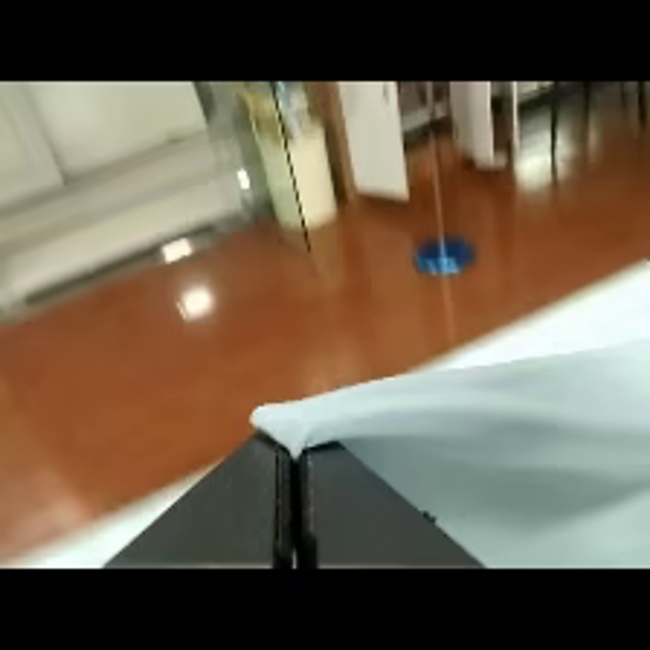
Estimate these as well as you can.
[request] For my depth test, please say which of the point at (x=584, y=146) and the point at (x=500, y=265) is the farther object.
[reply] The point at (x=584, y=146) is the more distant one.
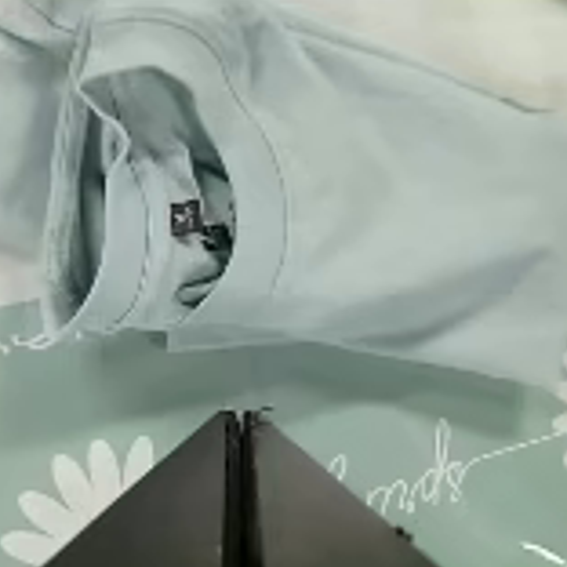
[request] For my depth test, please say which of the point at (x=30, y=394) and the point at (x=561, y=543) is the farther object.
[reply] The point at (x=561, y=543) is the more distant one.
